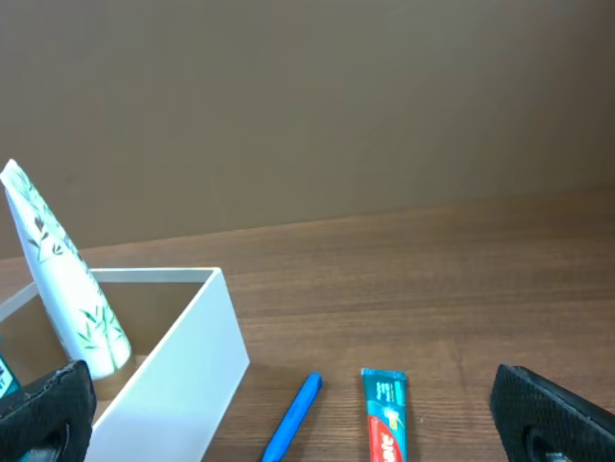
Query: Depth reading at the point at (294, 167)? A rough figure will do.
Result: 0.60 meters
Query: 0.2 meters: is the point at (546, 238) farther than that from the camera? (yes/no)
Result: yes
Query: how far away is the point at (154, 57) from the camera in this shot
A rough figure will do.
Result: 0.54 meters
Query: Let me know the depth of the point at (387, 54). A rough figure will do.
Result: 0.52 meters
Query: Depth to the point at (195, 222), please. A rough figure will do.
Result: 0.66 meters
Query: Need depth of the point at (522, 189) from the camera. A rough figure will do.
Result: 0.58 meters
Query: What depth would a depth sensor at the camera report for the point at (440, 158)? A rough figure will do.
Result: 0.57 meters
